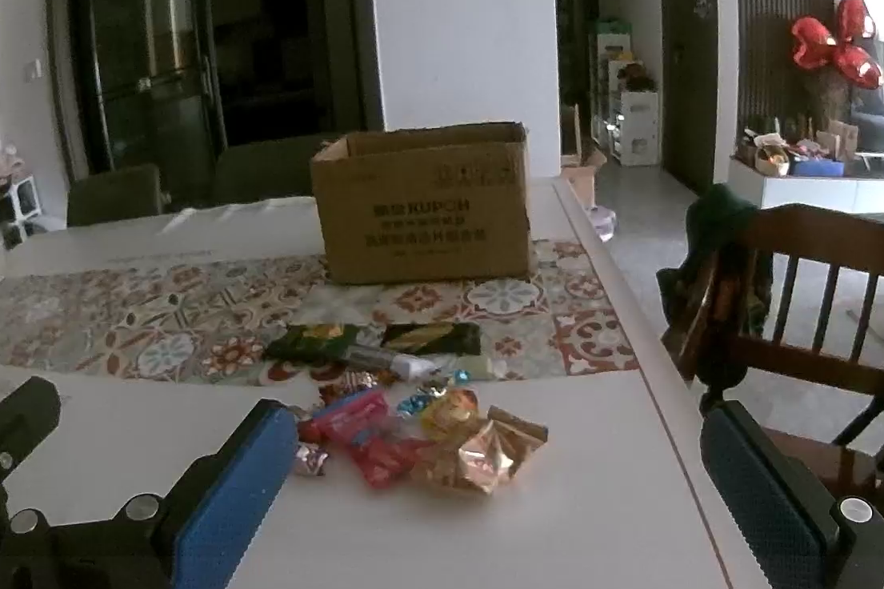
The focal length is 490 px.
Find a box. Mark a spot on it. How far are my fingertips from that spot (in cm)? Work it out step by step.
Where the fingertips would meet: pixel (504, 391), depth ≈ 12.9 cm
Box: pixel (425, 210), depth ≈ 51.0 cm
Ahead = object depth − fingertip depth = 51.0 − 12.9 = 38.1 cm
Right of the fingertips ≈ -7.9 cm
Down from the fingertips ≈ -8.4 cm
Distance = √(ahead² + right² + down²) = √(38.1² + (-7.9)² + (-8.4)²) = 39.8 cm
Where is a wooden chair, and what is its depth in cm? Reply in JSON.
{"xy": [839, 366], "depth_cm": 50.0}
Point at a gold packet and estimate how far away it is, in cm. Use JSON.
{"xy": [493, 454], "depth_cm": 28.3}
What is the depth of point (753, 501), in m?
0.078
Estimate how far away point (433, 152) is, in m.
0.483
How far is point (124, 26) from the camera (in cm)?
145.0
